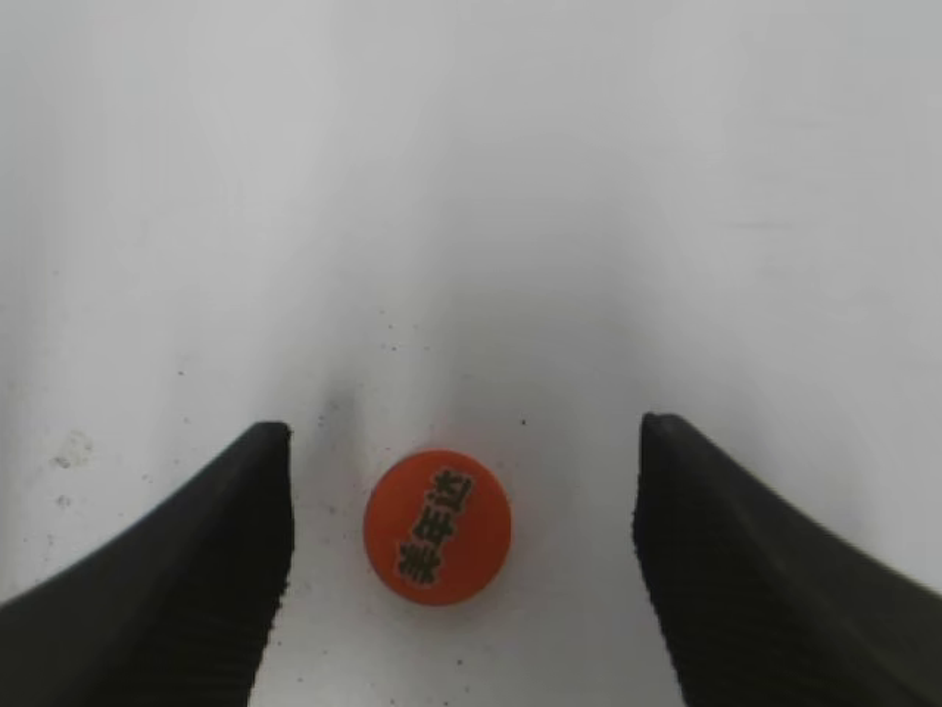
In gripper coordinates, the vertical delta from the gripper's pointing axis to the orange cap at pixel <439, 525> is 1.8 centimetres down.
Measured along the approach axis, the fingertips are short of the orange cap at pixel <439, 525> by 1.0 centimetres.
